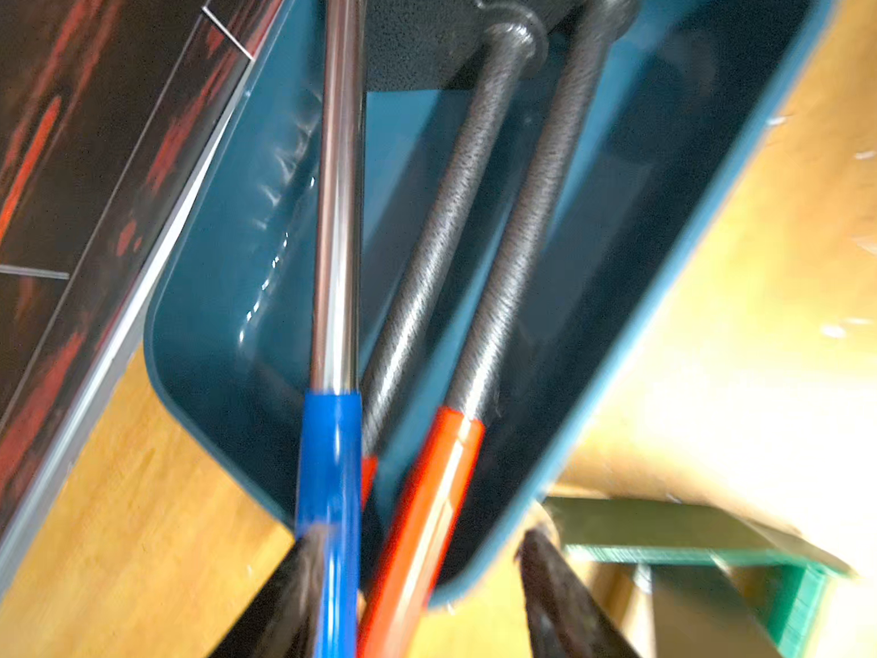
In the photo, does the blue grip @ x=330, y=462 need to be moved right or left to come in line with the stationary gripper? right
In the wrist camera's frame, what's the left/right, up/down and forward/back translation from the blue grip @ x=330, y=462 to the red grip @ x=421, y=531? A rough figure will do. 38mm right, 34mm down and 16mm forward
